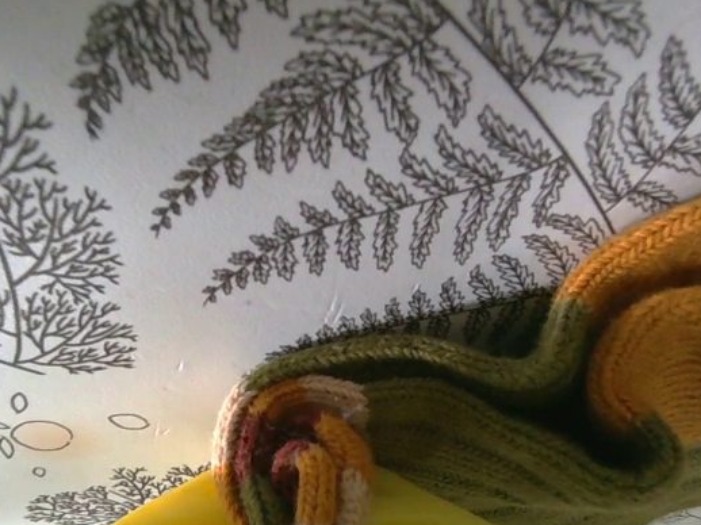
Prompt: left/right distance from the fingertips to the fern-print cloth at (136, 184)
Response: Left: 0.018m

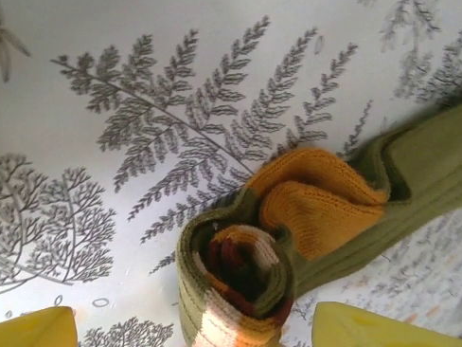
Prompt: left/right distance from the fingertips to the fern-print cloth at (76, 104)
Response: Left: 0.028m

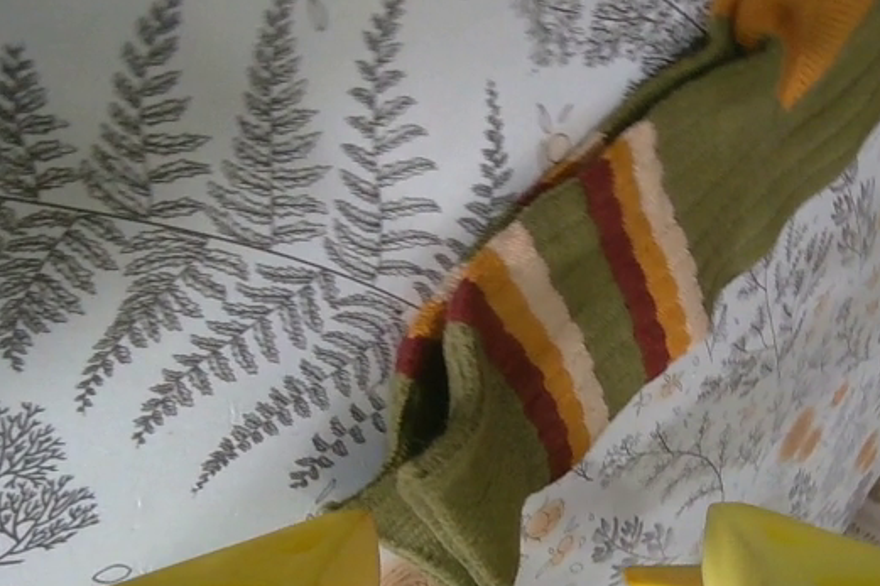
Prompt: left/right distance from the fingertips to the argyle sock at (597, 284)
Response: Right: 0.016m

